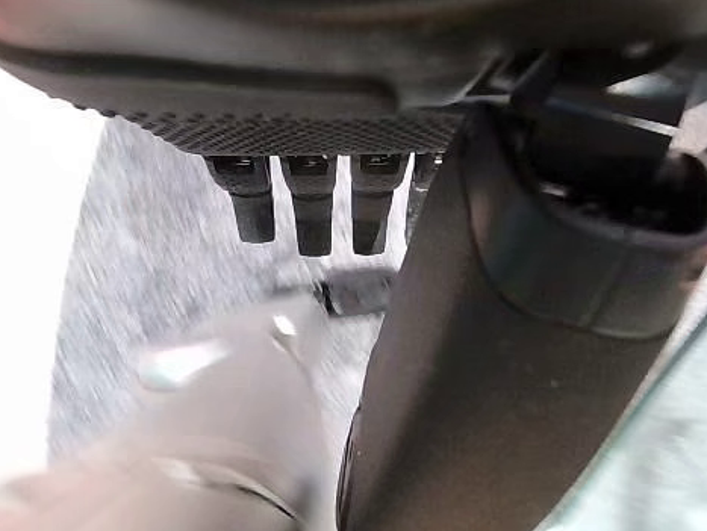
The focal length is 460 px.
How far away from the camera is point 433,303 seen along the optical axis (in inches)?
2.39

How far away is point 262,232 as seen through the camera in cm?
17.2

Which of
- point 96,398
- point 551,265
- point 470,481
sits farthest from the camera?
point 96,398

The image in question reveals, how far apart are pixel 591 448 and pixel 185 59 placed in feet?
0.240

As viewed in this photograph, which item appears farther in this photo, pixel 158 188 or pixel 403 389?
pixel 158 188

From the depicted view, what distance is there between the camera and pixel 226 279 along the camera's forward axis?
1.925 ft

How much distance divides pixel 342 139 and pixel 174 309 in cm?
55.1

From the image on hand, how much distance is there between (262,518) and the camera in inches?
5.89

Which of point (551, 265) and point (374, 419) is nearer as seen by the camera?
point (551, 265)

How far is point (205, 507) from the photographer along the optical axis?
146 mm

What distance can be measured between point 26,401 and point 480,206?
0.717 metres

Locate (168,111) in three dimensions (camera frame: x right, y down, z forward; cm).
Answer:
(-2.9, -2.4, 7.3)

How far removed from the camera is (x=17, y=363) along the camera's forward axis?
23.07 inches

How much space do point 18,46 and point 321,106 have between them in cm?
3.7

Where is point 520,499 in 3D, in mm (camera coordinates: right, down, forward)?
(26, 37, 71)

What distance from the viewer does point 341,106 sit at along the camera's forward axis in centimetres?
6.6

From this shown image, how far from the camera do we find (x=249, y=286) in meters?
0.587

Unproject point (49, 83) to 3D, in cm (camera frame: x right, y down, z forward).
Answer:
(-4.1, -2.4, 6.2)

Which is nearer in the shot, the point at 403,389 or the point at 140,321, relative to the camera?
the point at 403,389

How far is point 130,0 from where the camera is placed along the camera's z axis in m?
0.048

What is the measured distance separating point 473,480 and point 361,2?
0.066 metres

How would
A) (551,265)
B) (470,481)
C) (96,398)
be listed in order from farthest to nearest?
(96,398)
(470,481)
(551,265)

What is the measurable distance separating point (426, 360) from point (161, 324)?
58.6 cm
